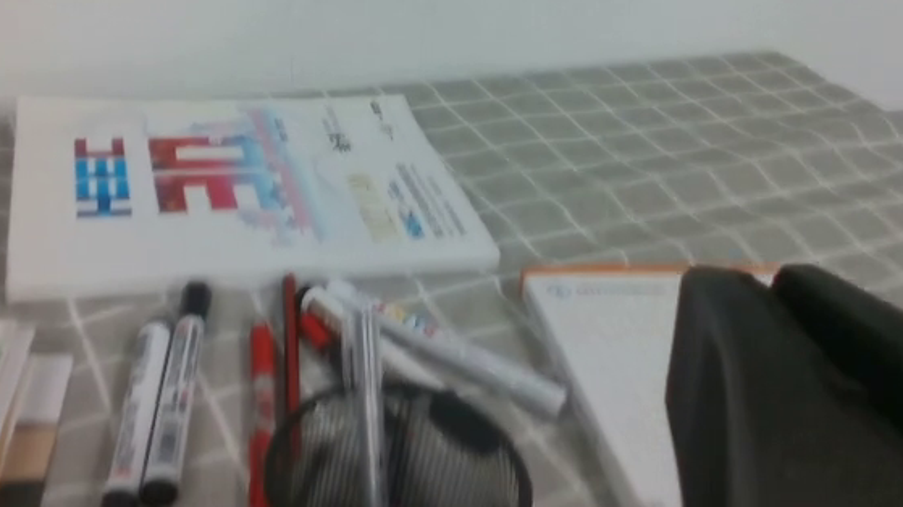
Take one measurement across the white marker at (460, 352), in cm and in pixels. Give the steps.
Real span ≈ 14.9 cm
Edges: (327, 284), (564, 406)
Apparent span = sqrt((564 - 327)^2 + (406 - 284)^2) = 267 px
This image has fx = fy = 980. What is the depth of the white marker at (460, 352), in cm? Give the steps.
Distance from the camera = focal length * real span / apparent span = 980 * 14.9 / 267 = 54.7 cm
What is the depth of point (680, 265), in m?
0.633
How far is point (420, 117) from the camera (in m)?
0.786
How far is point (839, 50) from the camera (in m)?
1.051
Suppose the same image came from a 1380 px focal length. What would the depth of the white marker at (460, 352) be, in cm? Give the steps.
Distance from the camera = focal length * real span / apparent span = 1380 * 14.9 / 267 = 77.0 cm
